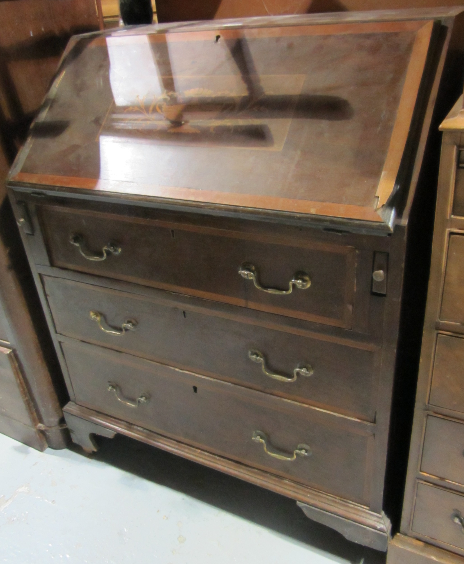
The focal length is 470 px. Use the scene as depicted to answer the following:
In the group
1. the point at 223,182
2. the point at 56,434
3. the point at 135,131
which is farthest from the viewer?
the point at 56,434

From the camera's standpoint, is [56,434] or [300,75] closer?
[300,75]

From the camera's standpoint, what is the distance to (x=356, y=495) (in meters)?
1.04

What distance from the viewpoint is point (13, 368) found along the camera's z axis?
1384 mm

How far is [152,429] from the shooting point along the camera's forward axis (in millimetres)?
1291

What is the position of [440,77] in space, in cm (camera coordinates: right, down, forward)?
(36, -36, 82)

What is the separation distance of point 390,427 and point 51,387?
3.24 ft

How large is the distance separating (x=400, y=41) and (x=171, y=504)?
1244 millimetres

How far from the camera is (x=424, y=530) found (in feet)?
3.32

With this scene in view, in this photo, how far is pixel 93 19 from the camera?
136 centimetres

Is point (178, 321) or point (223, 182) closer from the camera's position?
point (223, 182)

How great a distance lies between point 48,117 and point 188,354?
66 cm

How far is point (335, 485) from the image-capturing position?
1055 millimetres

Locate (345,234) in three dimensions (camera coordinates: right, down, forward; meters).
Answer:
(0.19, -0.08, 0.78)

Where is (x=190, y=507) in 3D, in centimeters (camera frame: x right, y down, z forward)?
(-11, 62, 130)

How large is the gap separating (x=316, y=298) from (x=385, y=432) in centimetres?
31

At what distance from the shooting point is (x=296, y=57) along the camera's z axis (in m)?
0.96

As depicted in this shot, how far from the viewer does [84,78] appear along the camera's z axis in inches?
45.1

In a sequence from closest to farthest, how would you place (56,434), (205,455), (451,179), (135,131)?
1. (451,179)
2. (135,131)
3. (205,455)
4. (56,434)

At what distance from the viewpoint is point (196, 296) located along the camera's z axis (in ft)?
3.31

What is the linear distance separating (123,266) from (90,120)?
1.14 feet

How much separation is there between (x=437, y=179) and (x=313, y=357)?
40 centimetres

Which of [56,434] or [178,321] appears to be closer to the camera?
[178,321]
